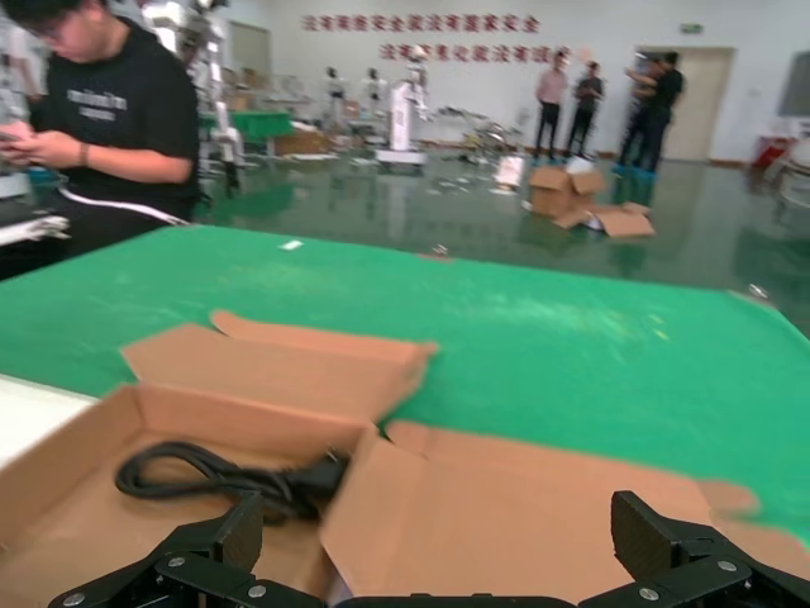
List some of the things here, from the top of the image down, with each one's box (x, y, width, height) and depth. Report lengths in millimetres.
- white humanoid robot: [143, 0, 101, 194]; 2397 mm
- white humanoid robot: [376, 46, 52, 122]; 5969 mm
- white humanoid robot: [324, 67, 23, 63]; 6674 mm
- white humanoid robot: [361, 68, 26, 51]; 6558 mm
- brown cardboard box: [242, 68, 17, 21]; 6446 mm
- brown cardboard box: [227, 92, 26, 19]; 6350 mm
- green table: [201, 110, 94, 32]; 6153 mm
- brown cardboard box: [275, 130, 57, 26]; 6574 mm
- brown cardboard box: [529, 167, 76, 51]; 3878 mm
- brown cardboard box: [553, 201, 103, 37]; 3593 mm
- green table: [0, 227, 810, 313]; 575 mm
- brown cardboard box: [0, 326, 435, 282]; 476 mm
- brown cardboard box: [321, 422, 489, 181]; 358 mm
- black power cable: [115, 441, 234, 85]; 373 mm

